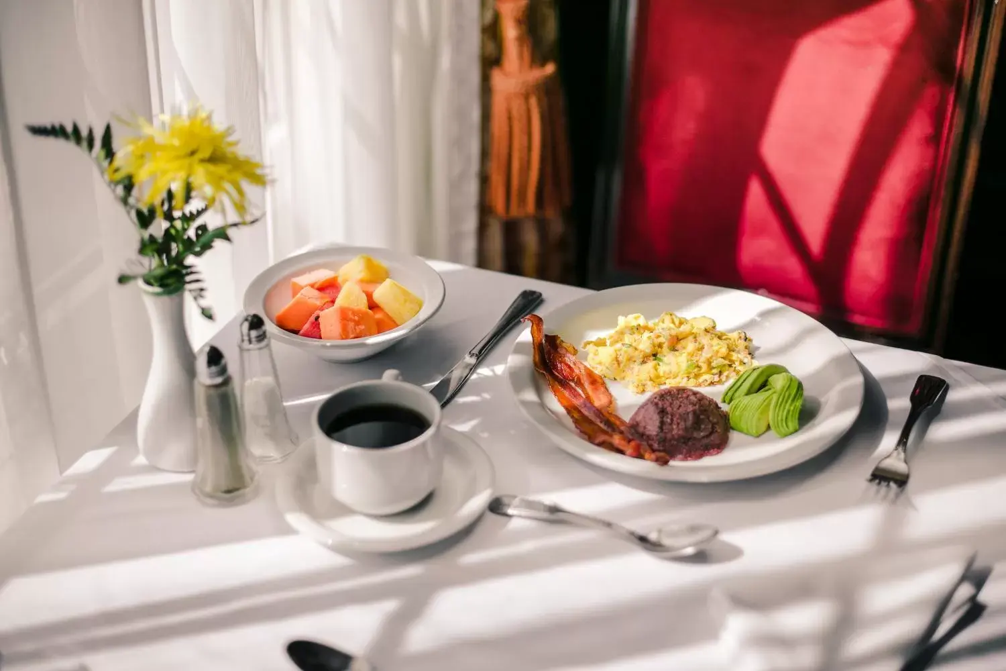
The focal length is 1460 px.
Query: The scrambled egg is how far from the camera in meters?
Result: Roughly 1.214 m.
Query: How long is the white ceramic vase, measured along its longest visible side in meters?
Result: around 0.133 m
Query: Sanity check: how long is the white fruit bowl really in meters?
Result: It's about 0.170 m long.
Query: What depth would a depth sensor at the camera report for the white saucer in meters?
Result: Around 1.034 m.
Query: depth of the white fruit bowl
(in meters)
Result: 1.305 m, roughly.
Query: What does the silver spoon at (646,541) measure lengthwise in meters?
Result: Looks like 0.157 m.
